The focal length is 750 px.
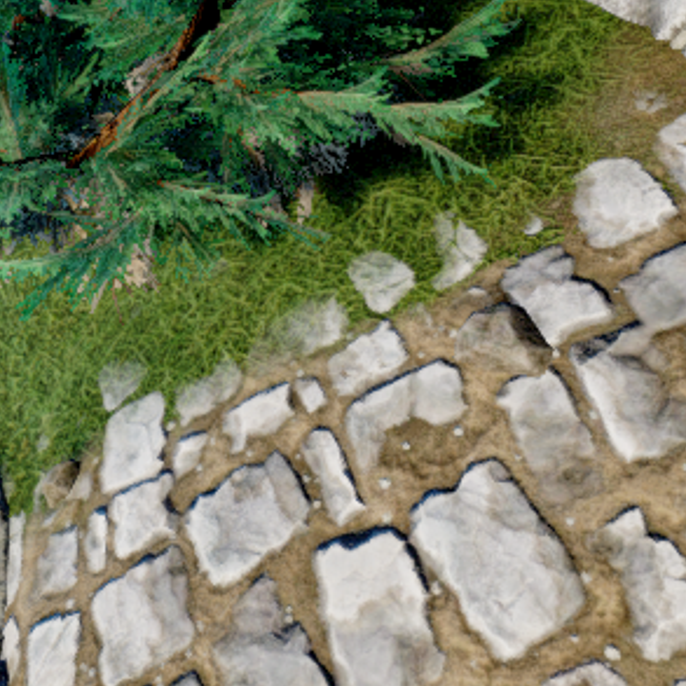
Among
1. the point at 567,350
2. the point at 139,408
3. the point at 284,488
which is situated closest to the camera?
the point at 567,350

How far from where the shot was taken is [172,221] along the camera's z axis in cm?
199

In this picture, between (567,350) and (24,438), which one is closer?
(567,350)

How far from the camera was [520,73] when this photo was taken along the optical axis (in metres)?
2.76

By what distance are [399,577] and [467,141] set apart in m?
1.49

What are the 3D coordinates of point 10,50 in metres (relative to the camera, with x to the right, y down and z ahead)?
(-1.30, -1.14, 2.67)

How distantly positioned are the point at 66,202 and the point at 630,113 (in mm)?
1850

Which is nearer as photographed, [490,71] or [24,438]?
[490,71]

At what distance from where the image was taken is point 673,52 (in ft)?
8.43

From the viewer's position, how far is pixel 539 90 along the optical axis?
105 inches

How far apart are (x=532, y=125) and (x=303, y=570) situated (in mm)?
1636

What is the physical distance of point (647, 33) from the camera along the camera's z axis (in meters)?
2.66

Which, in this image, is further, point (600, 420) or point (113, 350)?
point (113, 350)

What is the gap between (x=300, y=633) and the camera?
2131 millimetres

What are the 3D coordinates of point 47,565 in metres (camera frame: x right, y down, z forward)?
(-1.01, 0.73, 2.57)

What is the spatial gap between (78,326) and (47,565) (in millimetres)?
1018

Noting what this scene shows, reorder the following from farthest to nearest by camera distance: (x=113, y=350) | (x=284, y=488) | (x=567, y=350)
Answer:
(x=113, y=350) → (x=284, y=488) → (x=567, y=350)

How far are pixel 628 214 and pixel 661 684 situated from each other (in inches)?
48.0

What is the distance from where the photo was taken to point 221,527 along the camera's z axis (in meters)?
2.36

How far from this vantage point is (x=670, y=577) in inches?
72.6

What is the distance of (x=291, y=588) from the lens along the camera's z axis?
2195 millimetres

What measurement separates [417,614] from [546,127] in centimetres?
160

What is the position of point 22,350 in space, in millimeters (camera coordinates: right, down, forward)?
(-1450, 19, 3274)
